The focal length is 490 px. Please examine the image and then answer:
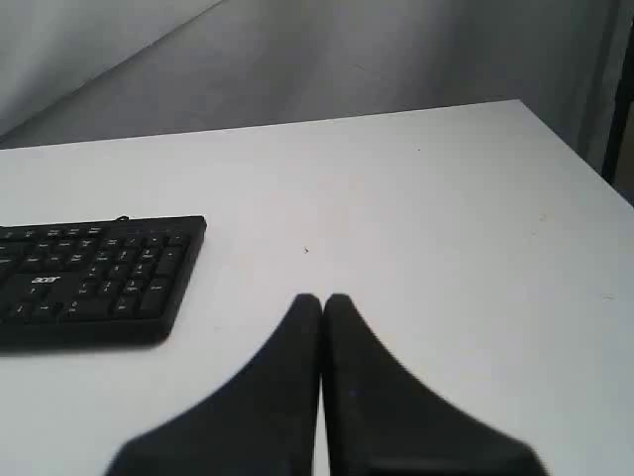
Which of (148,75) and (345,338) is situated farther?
(148,75)

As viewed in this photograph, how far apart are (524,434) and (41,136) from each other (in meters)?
0.933

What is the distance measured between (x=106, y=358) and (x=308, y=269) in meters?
0.166

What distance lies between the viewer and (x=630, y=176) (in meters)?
0.891

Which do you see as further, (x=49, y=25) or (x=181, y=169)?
(x=49, y=25)

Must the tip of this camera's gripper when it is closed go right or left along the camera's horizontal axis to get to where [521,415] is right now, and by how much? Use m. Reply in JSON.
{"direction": "right", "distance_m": 0.119}

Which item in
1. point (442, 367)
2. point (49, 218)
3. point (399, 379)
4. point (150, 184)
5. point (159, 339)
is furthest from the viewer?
point (150, 184)

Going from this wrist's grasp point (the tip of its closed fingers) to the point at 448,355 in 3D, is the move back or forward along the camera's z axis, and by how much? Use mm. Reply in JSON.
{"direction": "forward", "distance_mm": 209}

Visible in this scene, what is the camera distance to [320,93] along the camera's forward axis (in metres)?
0.918

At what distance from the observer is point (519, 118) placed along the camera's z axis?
636mm

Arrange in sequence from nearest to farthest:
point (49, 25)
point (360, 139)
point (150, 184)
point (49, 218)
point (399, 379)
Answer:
point (399, 379) → point (49, 218) → point (150, 184) → point (360, 139) → point (49, 25)

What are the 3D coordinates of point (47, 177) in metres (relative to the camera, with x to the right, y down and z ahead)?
(-0.325, -0.050, 0.595)

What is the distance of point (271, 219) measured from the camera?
1.580 feet

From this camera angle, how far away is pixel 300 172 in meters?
0.558

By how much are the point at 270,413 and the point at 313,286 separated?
1.088 feet

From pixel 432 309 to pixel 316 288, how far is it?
0.092 meters

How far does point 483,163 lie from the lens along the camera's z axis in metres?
0.545

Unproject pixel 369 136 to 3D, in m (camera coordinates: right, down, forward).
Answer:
(0.068, -0.106, 0.626)

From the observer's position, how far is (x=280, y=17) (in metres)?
0.841

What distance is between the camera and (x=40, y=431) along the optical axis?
30.4 cm

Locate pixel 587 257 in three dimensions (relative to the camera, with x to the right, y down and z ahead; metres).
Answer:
(0.221, 0.031, 0.400)

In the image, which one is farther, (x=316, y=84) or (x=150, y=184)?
(x=316, y=84)

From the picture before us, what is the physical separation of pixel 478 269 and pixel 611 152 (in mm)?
645

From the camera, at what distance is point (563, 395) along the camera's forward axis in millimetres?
298

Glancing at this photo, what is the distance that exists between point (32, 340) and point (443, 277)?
313 mm

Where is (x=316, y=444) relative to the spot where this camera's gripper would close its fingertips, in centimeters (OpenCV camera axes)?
(-0.1, 9.0, 14.9)

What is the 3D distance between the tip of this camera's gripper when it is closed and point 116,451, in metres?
0.231
